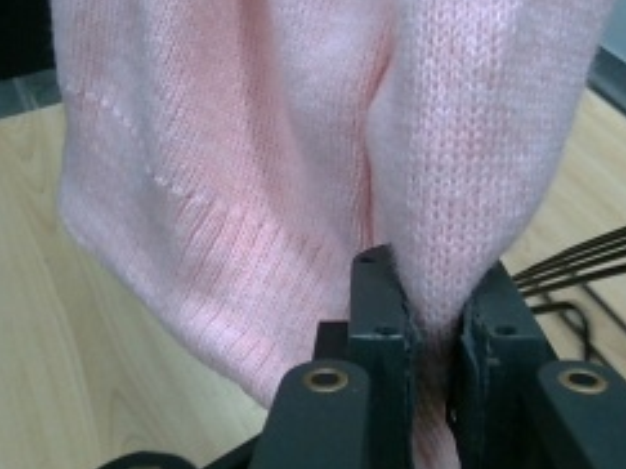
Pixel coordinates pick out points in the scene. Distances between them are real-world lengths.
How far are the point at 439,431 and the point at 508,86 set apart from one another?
2.37 inches

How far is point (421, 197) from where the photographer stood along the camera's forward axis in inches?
3.25

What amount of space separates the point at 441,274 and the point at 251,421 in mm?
256

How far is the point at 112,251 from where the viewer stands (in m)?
0.172

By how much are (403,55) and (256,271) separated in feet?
0.293

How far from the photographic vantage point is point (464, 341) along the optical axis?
82mm

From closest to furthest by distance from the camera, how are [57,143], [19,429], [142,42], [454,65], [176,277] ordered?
[454,65]
[142,42]
[176,277]
[19,429]
[57,143]

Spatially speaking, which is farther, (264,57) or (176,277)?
(176,277)

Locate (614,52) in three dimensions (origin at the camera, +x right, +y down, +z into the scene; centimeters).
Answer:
(82.3, -49.7, 145.8)

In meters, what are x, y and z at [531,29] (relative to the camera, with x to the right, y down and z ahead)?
(0.030, -0.028, 0.074)

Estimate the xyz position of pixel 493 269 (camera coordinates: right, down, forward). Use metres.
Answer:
(0.032, 0.006, 0.095)

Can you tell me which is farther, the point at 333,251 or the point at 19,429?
the point at 19,429

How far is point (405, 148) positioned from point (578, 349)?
1.019 feet

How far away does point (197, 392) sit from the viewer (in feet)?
1.078

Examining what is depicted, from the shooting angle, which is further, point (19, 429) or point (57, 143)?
point (57, 143)

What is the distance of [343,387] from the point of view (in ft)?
0.225

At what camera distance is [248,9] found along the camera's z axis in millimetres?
132

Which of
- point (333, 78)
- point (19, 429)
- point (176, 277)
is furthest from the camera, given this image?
point (19, 429)

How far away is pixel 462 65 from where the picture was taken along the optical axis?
7.4 centimetres

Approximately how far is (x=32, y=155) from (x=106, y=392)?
223 mm

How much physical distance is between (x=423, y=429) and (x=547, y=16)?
70 mm

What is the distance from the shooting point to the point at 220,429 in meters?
0.314

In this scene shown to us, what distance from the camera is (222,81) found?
0.461ft
